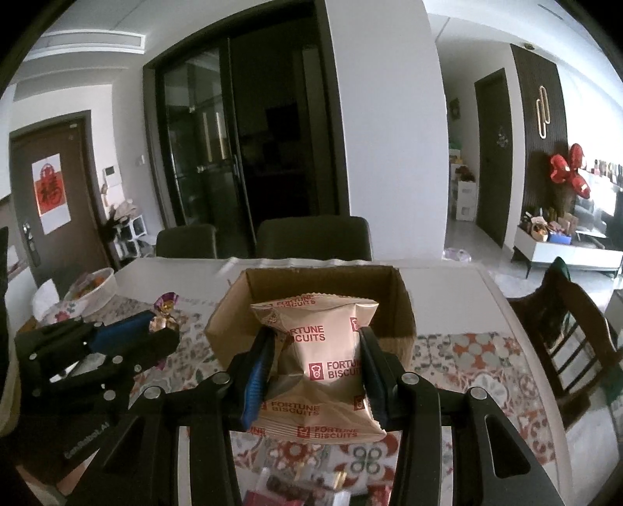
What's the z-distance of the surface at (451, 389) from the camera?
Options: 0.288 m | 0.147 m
0.288 m
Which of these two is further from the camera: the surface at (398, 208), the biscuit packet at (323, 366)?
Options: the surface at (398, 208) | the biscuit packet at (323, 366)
the surface at (398, 208)
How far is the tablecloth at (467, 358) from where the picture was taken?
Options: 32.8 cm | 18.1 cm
32.8 cm
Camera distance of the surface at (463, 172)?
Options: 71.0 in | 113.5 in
113.5 in
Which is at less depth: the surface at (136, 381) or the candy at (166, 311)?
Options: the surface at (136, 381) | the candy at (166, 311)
the candy at (166, 311)
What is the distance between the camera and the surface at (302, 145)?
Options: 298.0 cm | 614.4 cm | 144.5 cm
144.5 cm
